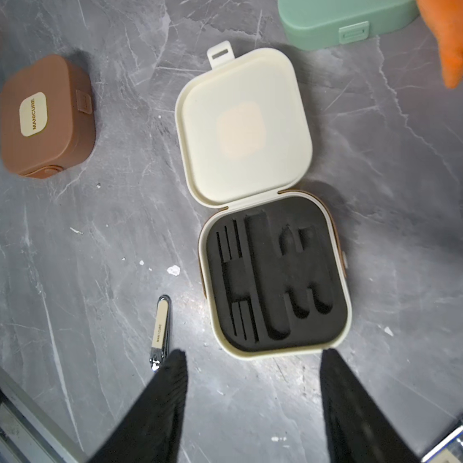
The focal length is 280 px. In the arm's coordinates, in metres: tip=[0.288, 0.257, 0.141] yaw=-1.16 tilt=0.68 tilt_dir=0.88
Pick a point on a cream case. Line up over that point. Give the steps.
Cream case: at (275, 272)
Where the gripper would land: (296, 301)
Gap right in the image ≈ -0.017 m
Gap up in the image ≈ 0.019 m
Image right, in the arm's axes = (cos(yaw), sin(yaw)) = (cos(-1.16), sin(-1.16)) = (0.399, -0.917)
Image up, in the arm's axes = (-sin(yaw), cos(yaw)) = (0.917, 0.399)
Move = gap right × image right + gap up × image up = -0.017 × (0.399, -0.917) + 0.019 × (0.917, 0.399) = (0.011, 0.023) m
New position = tip + move = (0.288, 0.257) + (0.011, 0.023) = (0.299, 0.280) m
Length of the move = √(0.011² + 0.023²) = 0.025 m
Lined up before moving (within 0.02 m)? 0.025 ≥ 0.02, so no
